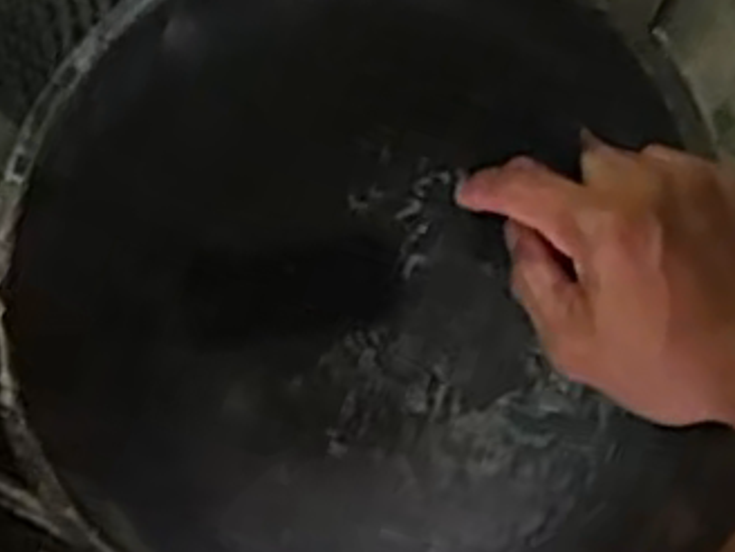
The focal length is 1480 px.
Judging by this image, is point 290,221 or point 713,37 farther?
point 713,37

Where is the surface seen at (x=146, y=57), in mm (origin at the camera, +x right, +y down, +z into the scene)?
(-96, -95, 653)

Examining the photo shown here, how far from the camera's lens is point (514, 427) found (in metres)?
0.759

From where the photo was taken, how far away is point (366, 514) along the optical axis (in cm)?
75.2

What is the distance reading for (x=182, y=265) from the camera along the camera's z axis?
78.6 centimetres

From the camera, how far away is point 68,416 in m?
0.729

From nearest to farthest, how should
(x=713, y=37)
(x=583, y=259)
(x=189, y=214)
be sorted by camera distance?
(x=583, y=259) < (x=189, y=214) < (x=713, y=37)

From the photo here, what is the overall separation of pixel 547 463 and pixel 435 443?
0.193 feet

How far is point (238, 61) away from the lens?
72.1 cm

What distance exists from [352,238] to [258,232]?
2.01 inches

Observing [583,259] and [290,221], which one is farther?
[290,221]

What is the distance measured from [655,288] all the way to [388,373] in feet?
0.871

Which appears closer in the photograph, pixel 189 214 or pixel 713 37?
pixel 189 214

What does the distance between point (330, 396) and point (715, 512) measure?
22.1cm

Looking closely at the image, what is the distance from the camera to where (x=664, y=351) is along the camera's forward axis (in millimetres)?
542

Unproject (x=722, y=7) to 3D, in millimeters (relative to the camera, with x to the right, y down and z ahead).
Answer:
(221, -167, 911)

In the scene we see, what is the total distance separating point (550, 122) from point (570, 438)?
16.0cm

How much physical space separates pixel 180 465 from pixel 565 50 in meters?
0.279

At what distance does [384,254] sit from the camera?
80.4cm

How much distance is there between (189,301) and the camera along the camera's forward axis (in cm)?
79.0

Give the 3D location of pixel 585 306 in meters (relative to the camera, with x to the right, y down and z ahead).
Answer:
(0.082, 0.011, 0.555)

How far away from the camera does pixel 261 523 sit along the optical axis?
75.8 cm

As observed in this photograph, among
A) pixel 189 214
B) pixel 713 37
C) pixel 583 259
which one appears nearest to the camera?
pixel 583 259
